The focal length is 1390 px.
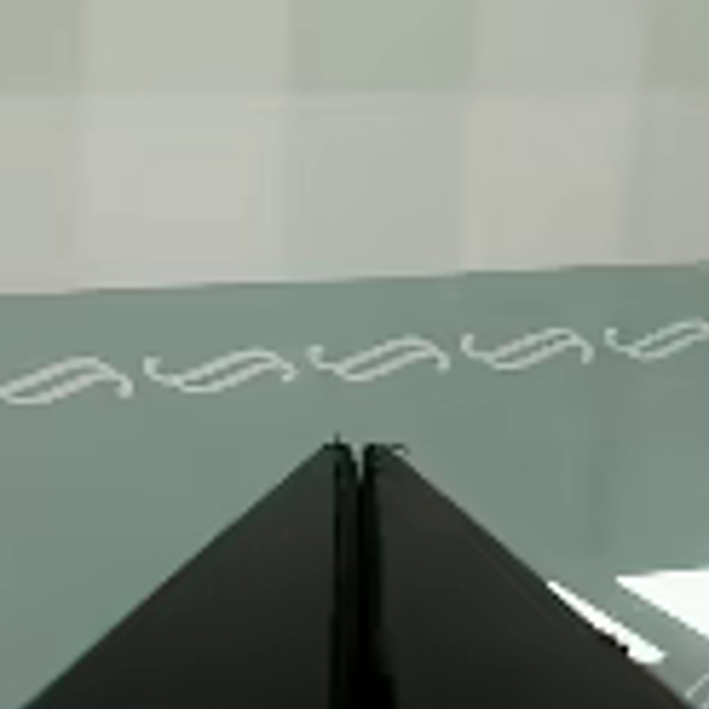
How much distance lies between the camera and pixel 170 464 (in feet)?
0.962

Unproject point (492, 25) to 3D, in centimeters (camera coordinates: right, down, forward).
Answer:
(2.8, -6.7, 27.8)

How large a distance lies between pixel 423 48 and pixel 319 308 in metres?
0.058

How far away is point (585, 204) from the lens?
300 mm

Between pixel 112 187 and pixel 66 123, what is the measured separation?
1.5 centimetres

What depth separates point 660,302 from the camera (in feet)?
1.035

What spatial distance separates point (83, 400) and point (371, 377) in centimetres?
6.1

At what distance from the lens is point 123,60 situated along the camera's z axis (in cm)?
25.9

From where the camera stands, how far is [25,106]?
0.257 m

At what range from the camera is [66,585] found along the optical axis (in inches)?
11.65

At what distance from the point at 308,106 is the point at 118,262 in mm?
49

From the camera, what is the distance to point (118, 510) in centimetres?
29.3

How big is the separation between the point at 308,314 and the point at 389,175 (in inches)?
1.32

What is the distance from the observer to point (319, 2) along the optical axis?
26.6 cm

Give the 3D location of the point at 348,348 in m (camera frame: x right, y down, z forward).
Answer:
(-0.001, -0.001, 0.296)

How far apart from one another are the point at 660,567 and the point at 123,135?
17.1 cm

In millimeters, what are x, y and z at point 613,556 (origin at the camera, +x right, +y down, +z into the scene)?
(63, 49, 337)

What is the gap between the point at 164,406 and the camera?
0.288m
